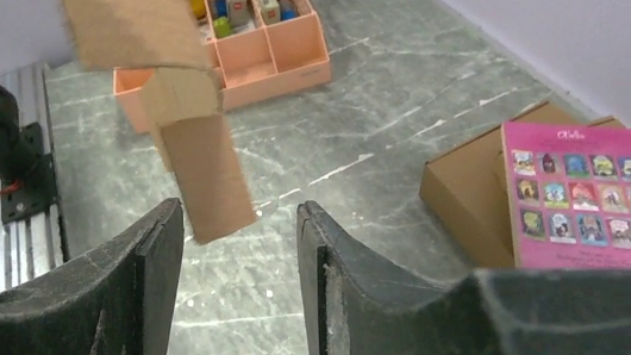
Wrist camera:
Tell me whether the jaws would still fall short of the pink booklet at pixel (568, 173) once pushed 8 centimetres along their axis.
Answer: Yep
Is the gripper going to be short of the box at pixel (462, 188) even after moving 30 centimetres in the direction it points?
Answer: Nope
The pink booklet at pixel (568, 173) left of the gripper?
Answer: Nope
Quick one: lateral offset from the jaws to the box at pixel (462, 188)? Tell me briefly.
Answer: Estimate: 22.6 centimetres right.
